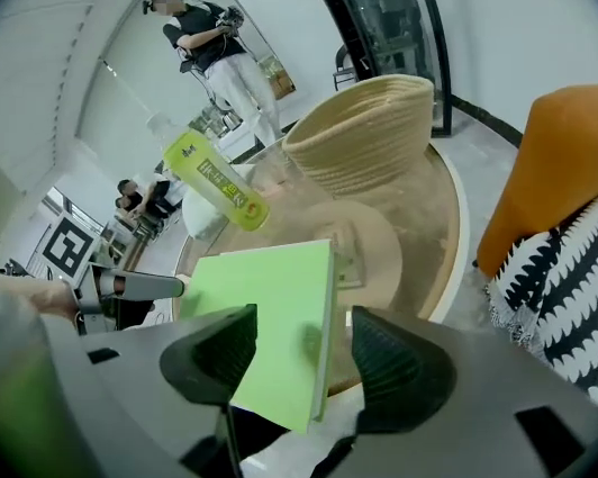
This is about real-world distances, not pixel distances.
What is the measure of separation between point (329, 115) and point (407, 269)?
24.3 cm

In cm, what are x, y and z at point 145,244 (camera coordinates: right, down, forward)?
(-260.8, 14.4, 232.0)

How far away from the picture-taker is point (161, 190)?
6.678ft

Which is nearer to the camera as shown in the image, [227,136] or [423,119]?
[423,119]

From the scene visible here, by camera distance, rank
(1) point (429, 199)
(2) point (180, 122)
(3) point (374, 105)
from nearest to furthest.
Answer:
1. (1) point (429, 199)
2. (3) point (374, 105)
3. (2) point (180, 122)

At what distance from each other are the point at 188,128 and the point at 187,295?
229 millimetres

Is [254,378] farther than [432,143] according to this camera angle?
No

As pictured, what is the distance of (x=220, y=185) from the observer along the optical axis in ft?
0.687

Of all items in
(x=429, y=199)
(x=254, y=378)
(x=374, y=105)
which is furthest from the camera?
(x=374, y=105)

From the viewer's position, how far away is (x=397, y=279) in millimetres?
140

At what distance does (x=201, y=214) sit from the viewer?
0.329 meters

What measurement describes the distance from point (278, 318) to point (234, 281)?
78mm

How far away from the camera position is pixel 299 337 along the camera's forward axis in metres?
0.125

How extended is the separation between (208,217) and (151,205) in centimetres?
284.8

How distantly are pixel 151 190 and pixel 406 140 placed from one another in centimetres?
298.4

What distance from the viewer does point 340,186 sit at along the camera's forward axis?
0.198 metres

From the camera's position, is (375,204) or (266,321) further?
(375,204)

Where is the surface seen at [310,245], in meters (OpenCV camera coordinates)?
(0.012, 0.007, 0.166)

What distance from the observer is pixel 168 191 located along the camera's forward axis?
2128mm

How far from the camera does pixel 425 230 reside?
0.477 ft

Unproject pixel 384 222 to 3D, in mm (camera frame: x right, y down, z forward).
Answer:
(94, -17, 172)

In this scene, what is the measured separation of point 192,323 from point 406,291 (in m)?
0.154

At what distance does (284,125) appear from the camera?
1.670m
